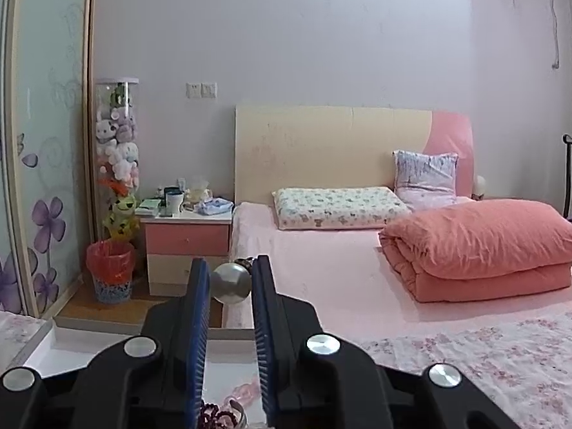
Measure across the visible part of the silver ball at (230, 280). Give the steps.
Real span ≈ 1.4 cm
Endpoints: (230, 261), (230, 304)
Span in the image = 304 − 261 = 43 px
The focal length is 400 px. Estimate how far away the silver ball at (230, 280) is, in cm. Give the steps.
Distance = focal length × real span / span in the image = 400 × 1.4 / 43 = 13.0 cm
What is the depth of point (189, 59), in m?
2.249
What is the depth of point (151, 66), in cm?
226.0
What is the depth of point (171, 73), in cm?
226.3
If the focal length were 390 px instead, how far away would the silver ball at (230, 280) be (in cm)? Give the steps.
Distance = focal length × real span / span in the image = 390 × 1.4 / 43 = 12.7 cm
